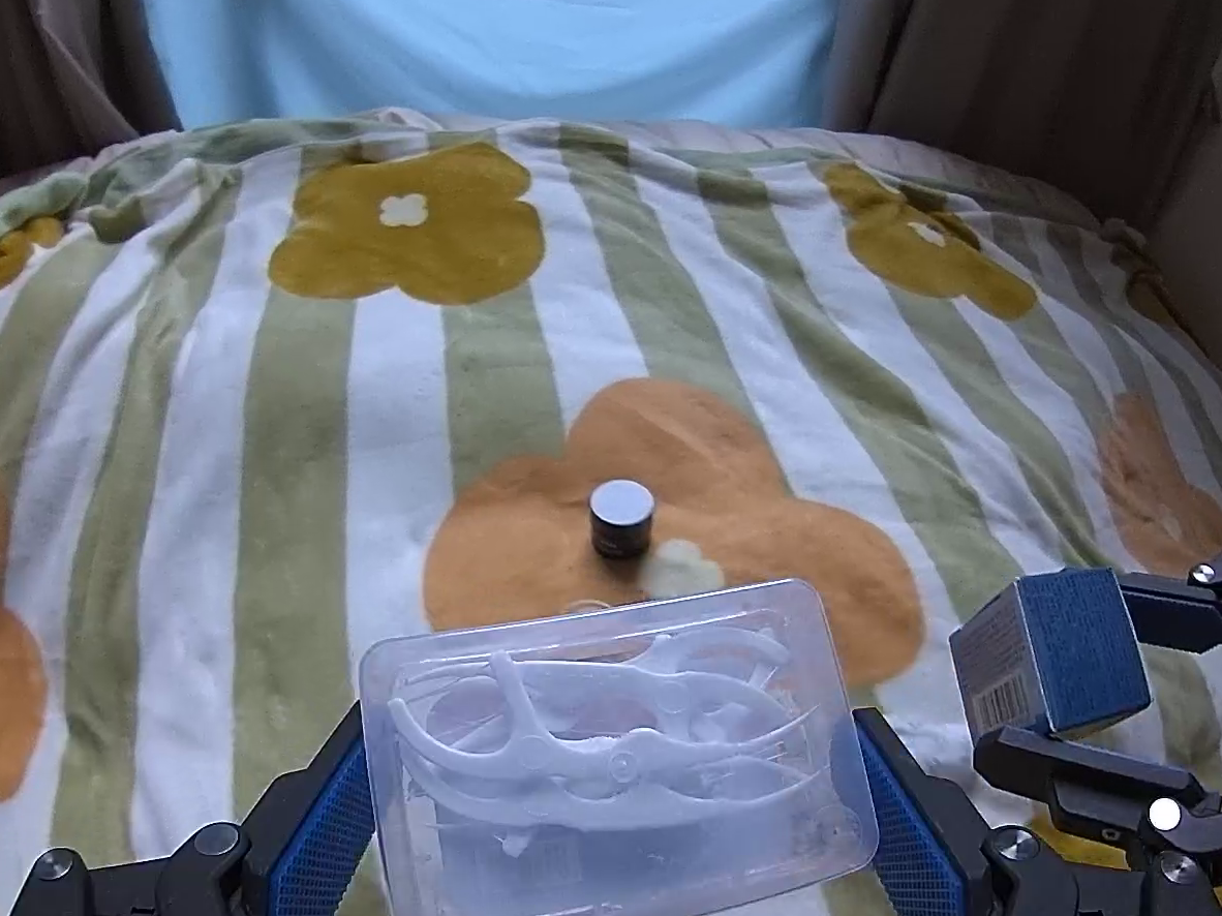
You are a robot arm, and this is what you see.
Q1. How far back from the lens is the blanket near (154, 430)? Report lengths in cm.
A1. 33 centimetres

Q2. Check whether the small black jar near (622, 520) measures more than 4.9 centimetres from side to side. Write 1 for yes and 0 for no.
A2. 0

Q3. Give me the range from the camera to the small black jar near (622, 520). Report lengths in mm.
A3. 342 millimetres

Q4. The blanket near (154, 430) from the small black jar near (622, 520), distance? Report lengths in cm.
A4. 31 centimetres

